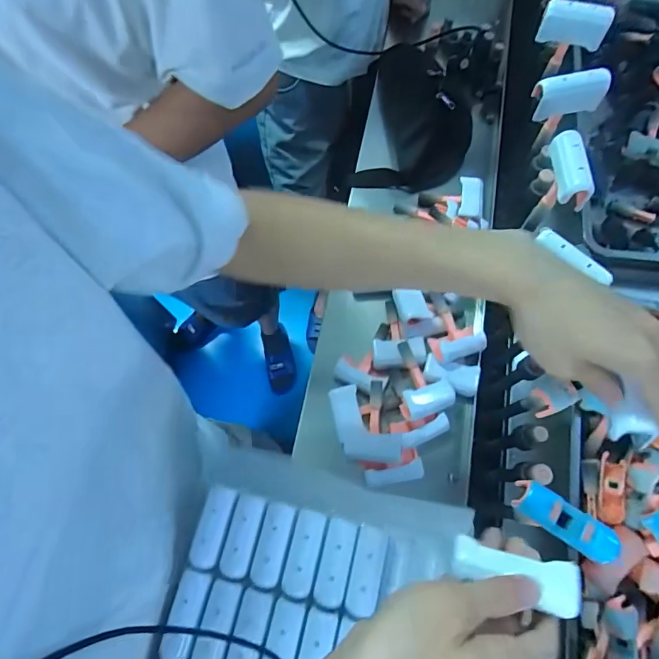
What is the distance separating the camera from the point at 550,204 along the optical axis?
0.50 m

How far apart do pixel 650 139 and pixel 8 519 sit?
38.28 inches

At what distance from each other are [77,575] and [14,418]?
14.6 centimetres

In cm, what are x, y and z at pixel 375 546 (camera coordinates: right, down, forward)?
(4.5, 21.0, 41.0)

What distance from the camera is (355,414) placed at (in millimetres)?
585

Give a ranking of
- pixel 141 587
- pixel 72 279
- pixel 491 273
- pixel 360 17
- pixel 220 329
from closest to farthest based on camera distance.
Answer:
pixel 72 279 → pixel 491 273 → pixel 141 587 → pixel 360 17 → pixel 220 329

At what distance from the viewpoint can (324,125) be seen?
945mm

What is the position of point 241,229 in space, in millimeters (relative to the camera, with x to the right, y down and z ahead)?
(-67, -77, 325)

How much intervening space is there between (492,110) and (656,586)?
76.1 centimetres

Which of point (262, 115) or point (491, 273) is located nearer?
point (491, 273)

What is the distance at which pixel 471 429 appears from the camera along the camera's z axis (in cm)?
59.6

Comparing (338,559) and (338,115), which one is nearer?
(338,559)

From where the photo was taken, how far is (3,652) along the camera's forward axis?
0.25 m

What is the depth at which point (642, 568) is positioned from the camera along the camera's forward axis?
1.626 ft

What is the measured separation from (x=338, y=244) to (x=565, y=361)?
0.18 meters

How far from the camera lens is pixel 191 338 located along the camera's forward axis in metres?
1.55

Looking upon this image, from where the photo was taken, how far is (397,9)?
0.89 metres

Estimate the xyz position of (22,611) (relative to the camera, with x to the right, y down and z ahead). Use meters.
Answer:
(-0.188, 0.173, 0.260)

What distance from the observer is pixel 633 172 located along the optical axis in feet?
2.45

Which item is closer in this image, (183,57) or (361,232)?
(361,232)

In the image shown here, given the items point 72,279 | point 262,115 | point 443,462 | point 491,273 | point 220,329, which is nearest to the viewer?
point 72,279

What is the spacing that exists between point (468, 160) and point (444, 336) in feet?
1.37

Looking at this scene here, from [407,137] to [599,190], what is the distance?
1.127ft
